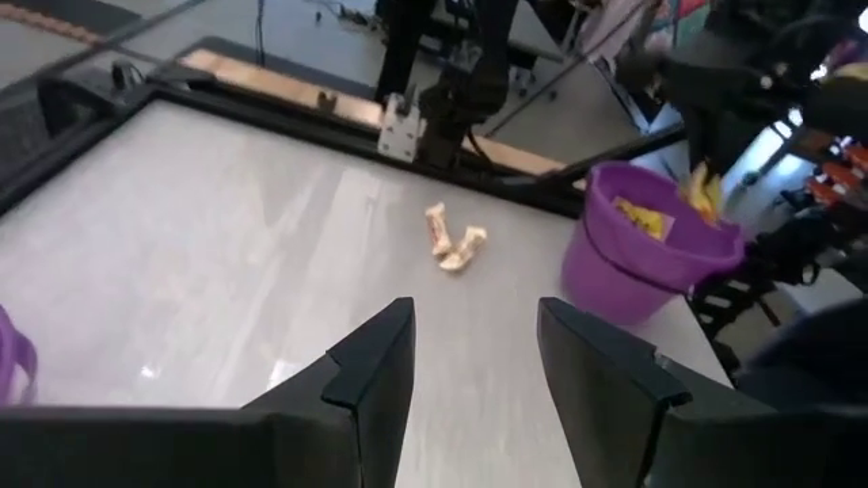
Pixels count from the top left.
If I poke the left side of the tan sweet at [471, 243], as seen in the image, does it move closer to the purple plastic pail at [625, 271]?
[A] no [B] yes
[B] yes

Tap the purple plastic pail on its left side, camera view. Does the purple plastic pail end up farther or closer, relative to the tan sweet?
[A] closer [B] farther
[B] farther

